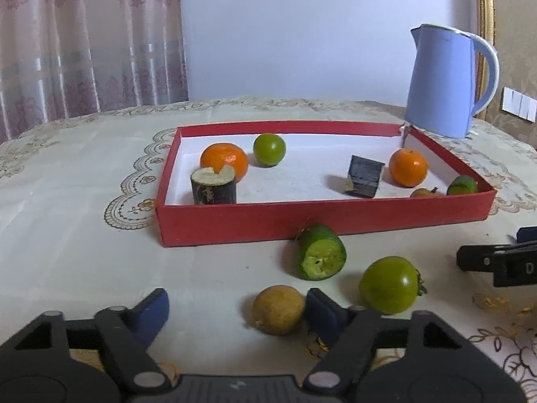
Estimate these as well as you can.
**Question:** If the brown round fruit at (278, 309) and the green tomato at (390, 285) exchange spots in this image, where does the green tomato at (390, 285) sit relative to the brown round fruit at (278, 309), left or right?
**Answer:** Left

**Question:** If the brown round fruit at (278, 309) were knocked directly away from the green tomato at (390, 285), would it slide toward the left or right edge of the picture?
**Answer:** Left

